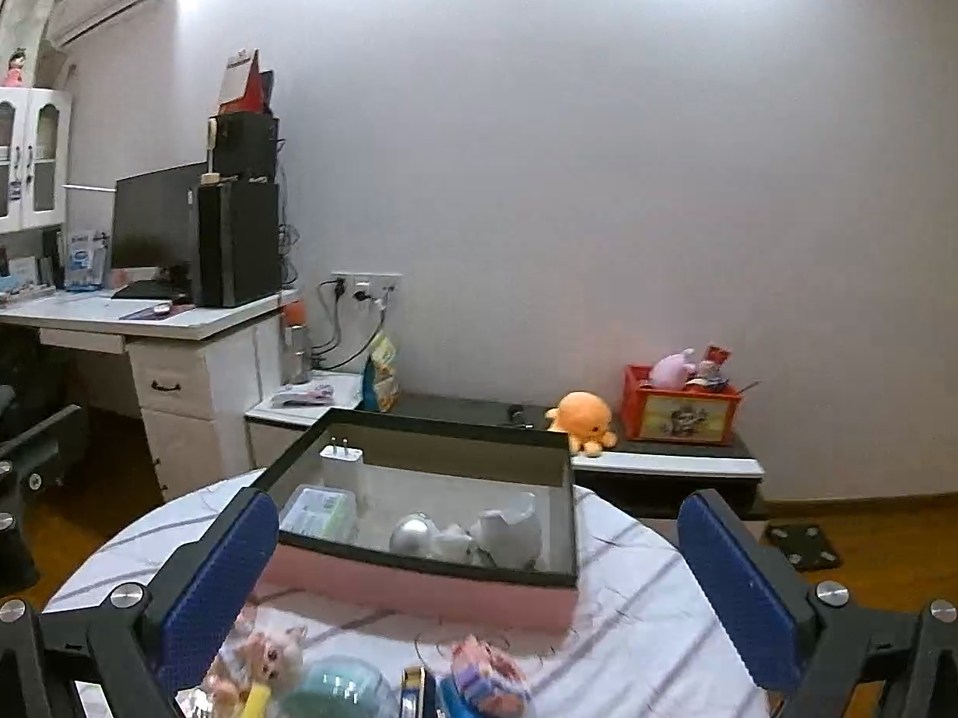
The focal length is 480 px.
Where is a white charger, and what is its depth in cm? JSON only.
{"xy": [338, 461], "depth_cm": 44.4}
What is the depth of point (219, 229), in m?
1.18
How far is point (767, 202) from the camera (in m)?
1.24
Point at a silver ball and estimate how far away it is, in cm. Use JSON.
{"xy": [410, 533], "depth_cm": 35.4}
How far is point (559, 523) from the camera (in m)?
0.42
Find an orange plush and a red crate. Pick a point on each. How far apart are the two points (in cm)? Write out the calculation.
Orange plush: pixel (580, 419), depth ≈ 120.8 cm
Red crate: pixel (682, 404), depth ≈ 124.0 cm
Difference in the image plane ≈ 30.3 cm
Depth difference = 124.0 − 120.8 = 3.2 cm
Distance = √(difference in the image plane² + depth difference²) = √(30.3² + 3.2²) = 30.5 cm
